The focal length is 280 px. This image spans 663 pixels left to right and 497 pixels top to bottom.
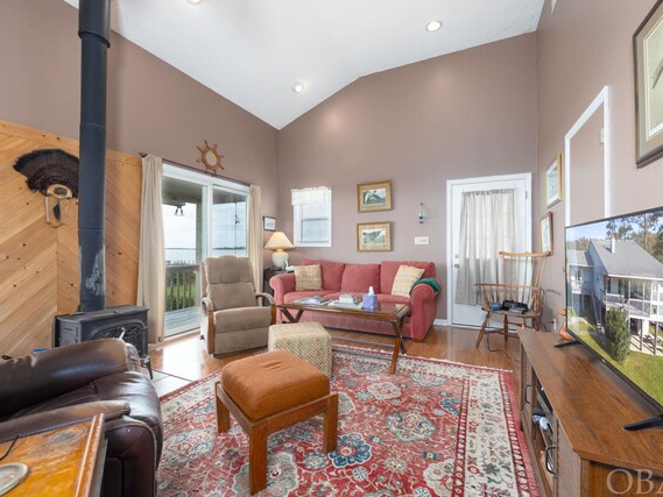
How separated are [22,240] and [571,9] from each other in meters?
4.91

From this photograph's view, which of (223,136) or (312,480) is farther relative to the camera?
(223,136)

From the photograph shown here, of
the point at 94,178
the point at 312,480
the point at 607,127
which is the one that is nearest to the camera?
the point at 312,480

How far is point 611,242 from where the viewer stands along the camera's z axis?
1.09 m

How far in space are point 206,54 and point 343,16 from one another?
170 centimetres

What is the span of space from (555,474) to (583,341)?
25.7 inches

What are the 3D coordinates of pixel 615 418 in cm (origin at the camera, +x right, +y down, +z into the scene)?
(89, 53, 86)

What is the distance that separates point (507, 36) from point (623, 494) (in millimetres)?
4753

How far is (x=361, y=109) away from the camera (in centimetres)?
461

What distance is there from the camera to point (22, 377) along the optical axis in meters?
1.25

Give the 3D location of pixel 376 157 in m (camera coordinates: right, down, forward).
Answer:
(0.73, -1.45, 4.50)

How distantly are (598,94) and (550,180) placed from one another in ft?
4.38

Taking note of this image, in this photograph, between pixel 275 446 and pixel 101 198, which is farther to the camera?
pixel 101 198

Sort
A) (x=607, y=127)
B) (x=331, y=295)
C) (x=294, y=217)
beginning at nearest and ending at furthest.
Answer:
1. (x=607, y=127)
2. (x=331, y=295)
3. (x=294, y=217)

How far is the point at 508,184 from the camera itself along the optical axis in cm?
370

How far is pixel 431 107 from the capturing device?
4.12m

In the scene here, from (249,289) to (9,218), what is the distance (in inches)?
81.8

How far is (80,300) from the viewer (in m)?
2.34

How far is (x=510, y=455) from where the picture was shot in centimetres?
147

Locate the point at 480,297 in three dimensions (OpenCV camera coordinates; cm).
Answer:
(200, 65, 374)

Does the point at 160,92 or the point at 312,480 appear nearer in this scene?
the point at 312,480

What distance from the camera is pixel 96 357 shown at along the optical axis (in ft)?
4.71

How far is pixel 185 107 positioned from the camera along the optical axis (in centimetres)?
366
